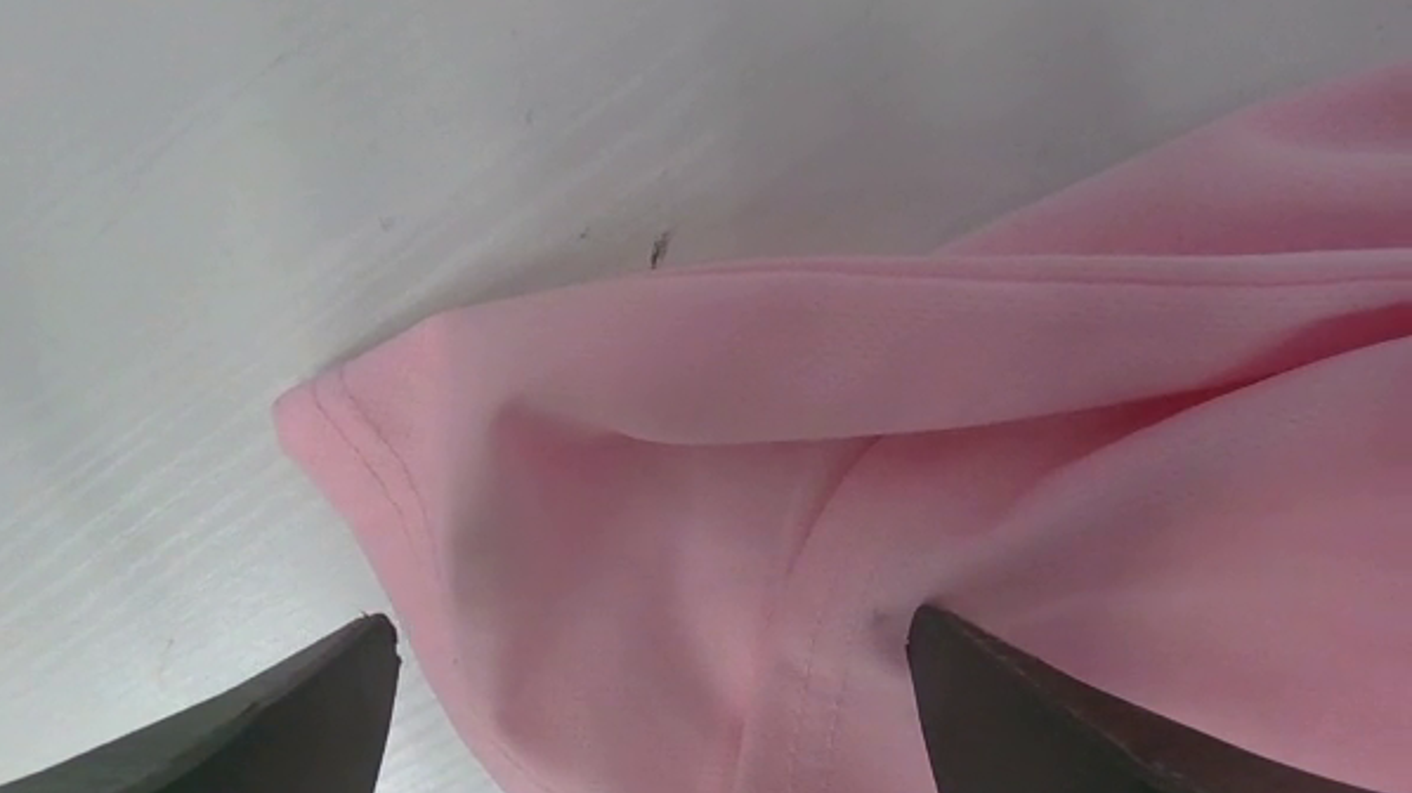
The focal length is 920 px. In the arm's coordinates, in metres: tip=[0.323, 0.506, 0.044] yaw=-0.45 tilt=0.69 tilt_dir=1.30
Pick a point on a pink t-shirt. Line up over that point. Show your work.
Pink t-shirt: pixel (659, 506)
Where the gripper would land: (659, 621)
Gap right in the picture ≈ 0.000 m
Gap up in the picture ≈ 0.020 m
Picture right, in the arm's axes = (cos(yaw), sin(yaw)) = (cos(-0.45), sin(-0.45)) = (0.900, -0.435)
Picture up, in the arm's axes = (-sin(yaw), cos(yaw)) = (0.435, 0.900)
Move = gap right × picture right + gap up × picture up = 0.000 × (0.900, -0.435) + 0.020 × (0.435, 0.900) = (0.009, 0.018) m
Target = tip + move = (0.323, 0.506) + (0.009, 0.018) = (0.332, 0.524) m
Length of the move = √(0.009² + 0.018²) = 0.02012 m
Lined up before the move (within 0.02 m)? 0.02012 ≥ 0.02, so no
